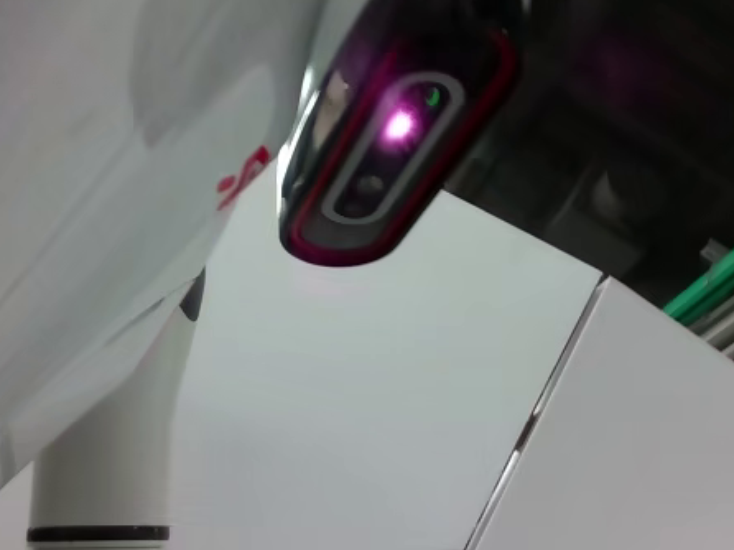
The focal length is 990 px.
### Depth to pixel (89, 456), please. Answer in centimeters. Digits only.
42

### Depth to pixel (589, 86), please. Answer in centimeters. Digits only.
259

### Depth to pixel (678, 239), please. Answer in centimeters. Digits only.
273

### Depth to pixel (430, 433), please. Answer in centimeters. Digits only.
90

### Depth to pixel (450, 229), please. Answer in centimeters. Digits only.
102

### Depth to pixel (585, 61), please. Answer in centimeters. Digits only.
255

